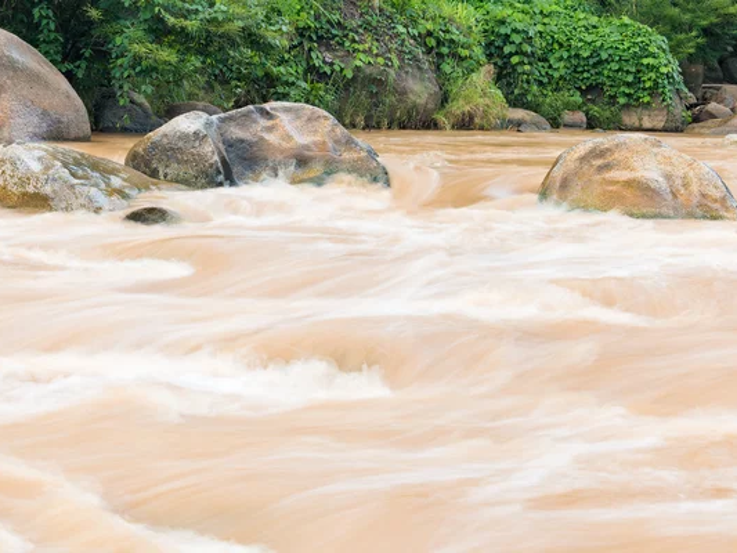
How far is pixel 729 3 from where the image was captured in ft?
68.4

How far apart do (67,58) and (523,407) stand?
8246mm

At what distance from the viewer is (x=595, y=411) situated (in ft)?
7.13

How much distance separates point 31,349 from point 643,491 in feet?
5.77

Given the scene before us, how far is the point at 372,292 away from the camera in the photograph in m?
3.49

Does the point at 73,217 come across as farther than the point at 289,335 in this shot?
Yes

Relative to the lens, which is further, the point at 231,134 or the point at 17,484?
the point at 231,134

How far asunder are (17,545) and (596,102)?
1563cm

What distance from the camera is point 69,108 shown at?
764 centimetres

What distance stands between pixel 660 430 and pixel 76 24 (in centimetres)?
852

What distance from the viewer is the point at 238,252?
405 cm

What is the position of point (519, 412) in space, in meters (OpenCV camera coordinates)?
(0.35, 0.31, 2.18)

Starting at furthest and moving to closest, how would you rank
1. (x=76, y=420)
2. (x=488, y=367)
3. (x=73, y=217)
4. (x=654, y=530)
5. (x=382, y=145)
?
1. (x=382, y=145)
2. (x=73, y=217)
3. (x=488, y=367)
4. (x=76, y=420)
5. (x=654, y=530)

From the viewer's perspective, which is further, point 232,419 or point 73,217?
point 73,217

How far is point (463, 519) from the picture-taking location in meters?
1.54

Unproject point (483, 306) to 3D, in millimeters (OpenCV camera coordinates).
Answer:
(388, 101, 3189)

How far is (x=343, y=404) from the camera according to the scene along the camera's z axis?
7.32ft

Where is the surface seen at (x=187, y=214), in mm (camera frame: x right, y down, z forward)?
(-962, -327, 4979)

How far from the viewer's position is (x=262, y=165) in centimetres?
606

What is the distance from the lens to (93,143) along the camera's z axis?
7.73 meters

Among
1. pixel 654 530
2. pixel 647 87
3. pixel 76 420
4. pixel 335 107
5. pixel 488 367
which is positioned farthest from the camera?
pixel 647 87

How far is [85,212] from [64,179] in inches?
10.7

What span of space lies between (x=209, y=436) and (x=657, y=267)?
2.35 m
